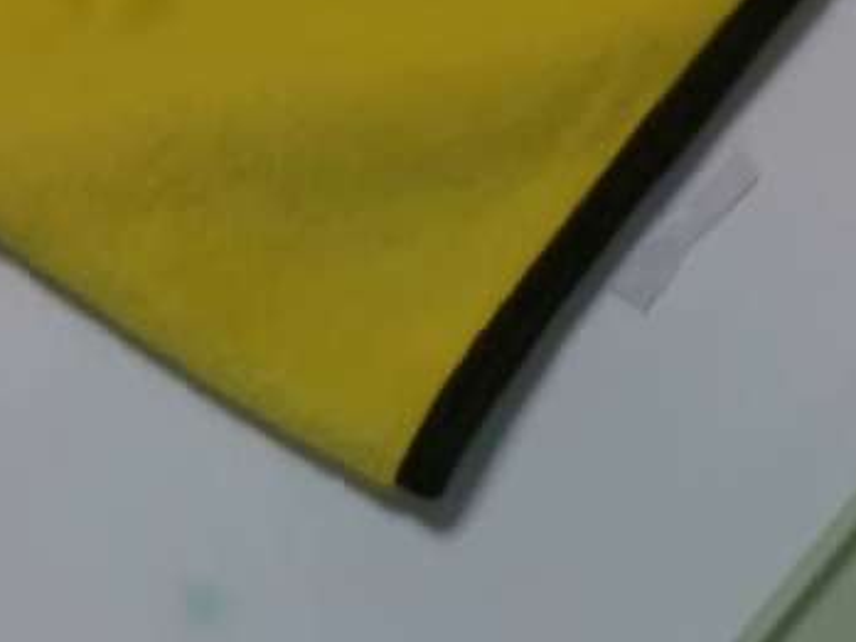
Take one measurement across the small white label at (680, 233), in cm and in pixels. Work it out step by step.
Physical span: about 4.1 cm
Edges: (624, 301), (746, 156)
Apparent span = sqrt((746 - 624)^2 + (301 - 156)^2) = 189 px
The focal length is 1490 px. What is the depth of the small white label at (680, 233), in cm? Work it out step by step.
Distance = focal length * physical span / apparent span = 1490 * 4.1 / 189 = 32.3 cm
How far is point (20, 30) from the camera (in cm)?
28.3
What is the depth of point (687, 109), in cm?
30.5
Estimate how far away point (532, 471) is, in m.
0.308
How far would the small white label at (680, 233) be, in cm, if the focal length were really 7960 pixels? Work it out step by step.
Distance = focal length * physical span / apparent span = 7960 * 4.1 / 189 = 172.7 cm
